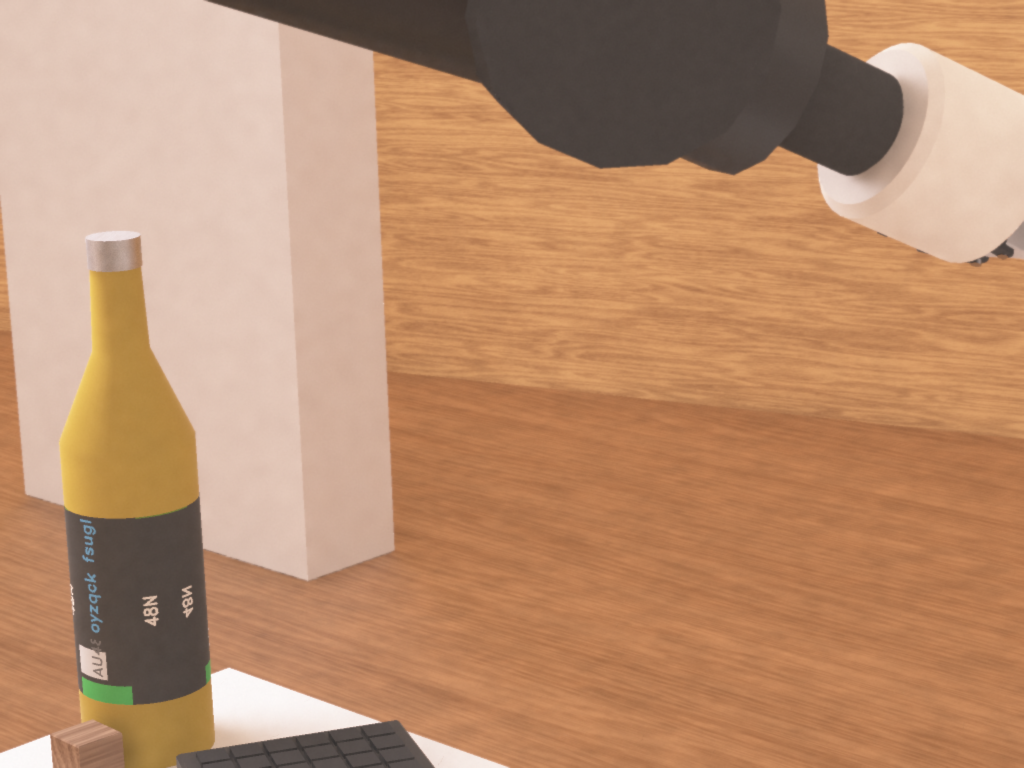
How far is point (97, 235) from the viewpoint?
1282 mm

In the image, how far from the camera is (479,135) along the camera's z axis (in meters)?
4.531

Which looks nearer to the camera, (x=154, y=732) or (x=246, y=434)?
(x=154, y=732)

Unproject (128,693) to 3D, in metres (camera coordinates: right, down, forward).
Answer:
(-0.216, 0.174, 1.306)

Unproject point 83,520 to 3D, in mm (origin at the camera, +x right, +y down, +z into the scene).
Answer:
(-238, 76, 1288)

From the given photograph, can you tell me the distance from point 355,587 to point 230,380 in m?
0.370

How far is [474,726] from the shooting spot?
294.9cm

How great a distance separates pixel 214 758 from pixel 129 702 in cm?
6.3

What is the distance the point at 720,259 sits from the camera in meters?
4.347

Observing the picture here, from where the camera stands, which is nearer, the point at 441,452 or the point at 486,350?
the point at 441,452

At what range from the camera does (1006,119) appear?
0.855m

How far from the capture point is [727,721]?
294.1cm

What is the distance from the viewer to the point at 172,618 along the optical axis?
4.275 ft

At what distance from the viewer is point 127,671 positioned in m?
1.303

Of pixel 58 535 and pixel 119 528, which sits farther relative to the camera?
pixel 58 535

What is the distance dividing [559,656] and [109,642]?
75.31 inches

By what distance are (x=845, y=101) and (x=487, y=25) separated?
0.154 metres
